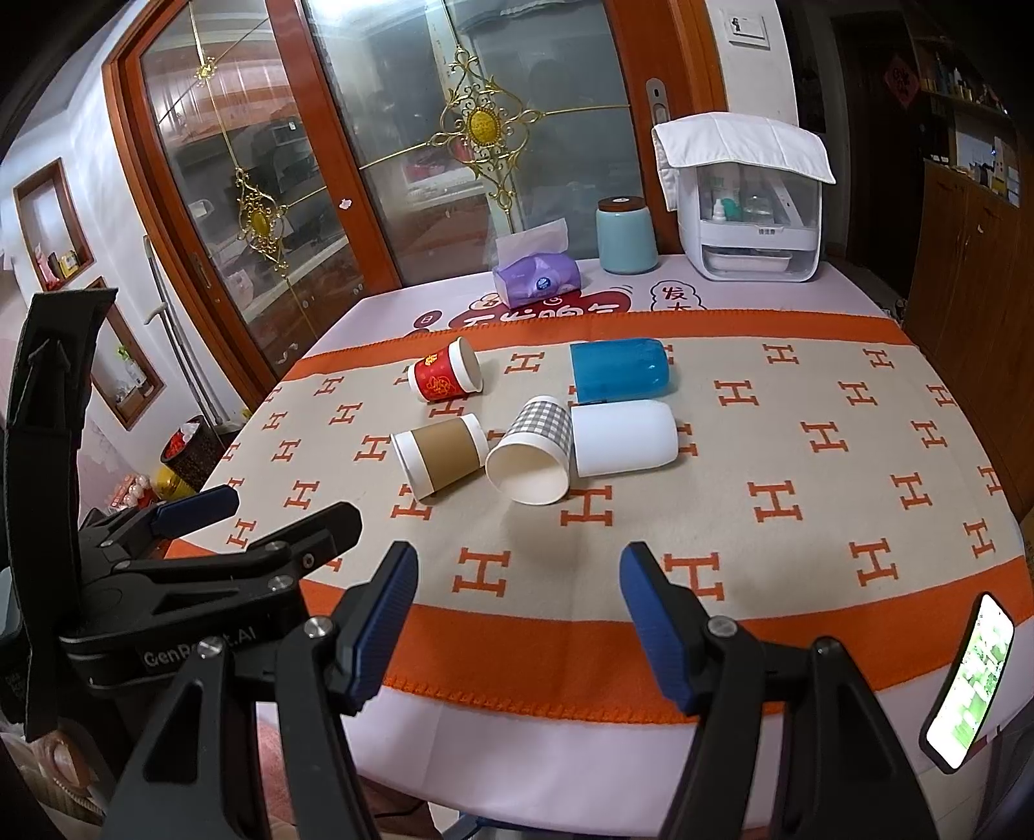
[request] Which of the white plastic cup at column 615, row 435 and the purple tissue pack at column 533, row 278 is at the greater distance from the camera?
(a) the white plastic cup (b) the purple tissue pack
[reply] b
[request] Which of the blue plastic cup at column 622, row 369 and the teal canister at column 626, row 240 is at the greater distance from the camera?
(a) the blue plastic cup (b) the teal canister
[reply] b
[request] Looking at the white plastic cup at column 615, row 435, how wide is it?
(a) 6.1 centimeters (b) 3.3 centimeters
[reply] a
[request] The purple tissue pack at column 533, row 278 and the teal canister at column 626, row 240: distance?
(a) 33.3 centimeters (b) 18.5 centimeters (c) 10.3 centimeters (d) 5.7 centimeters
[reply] b
